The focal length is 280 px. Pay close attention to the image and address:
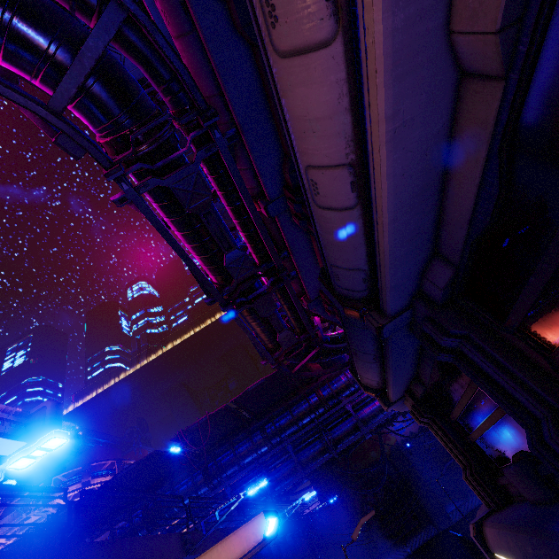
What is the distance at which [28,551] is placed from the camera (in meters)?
5.53

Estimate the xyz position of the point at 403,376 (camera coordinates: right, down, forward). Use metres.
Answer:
(3.18, 2.47, 7.26)

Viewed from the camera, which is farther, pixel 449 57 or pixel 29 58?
pixel 29 58

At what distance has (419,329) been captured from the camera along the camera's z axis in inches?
199

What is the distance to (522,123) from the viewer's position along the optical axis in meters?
2.32

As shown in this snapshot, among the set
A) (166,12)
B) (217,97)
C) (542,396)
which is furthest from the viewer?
(217,97)

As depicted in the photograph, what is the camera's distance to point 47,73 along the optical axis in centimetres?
478

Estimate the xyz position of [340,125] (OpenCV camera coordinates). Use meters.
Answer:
(0.60, -1.51, 2.78)

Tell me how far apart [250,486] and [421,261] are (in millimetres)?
9781

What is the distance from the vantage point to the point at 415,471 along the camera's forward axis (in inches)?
1016

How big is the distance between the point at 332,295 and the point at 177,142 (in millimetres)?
4918

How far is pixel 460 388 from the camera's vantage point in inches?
240

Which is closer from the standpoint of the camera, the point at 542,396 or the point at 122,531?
the point at 542,396

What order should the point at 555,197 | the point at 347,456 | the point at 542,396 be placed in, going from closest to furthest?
the point at 555,197 < the point at 542,396 < the point at 347,456

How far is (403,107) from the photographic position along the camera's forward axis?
7.69 ft

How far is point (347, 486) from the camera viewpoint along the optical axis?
18274mm

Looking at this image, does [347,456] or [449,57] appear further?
[347,456]

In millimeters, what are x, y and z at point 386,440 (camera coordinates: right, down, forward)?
(11279, 16939, 29811)

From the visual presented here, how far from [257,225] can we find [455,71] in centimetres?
586

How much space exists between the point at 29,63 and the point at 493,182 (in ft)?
22.7

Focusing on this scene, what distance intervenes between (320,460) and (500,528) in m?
15.2

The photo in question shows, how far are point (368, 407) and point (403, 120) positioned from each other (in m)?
21.2

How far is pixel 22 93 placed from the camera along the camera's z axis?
437cm
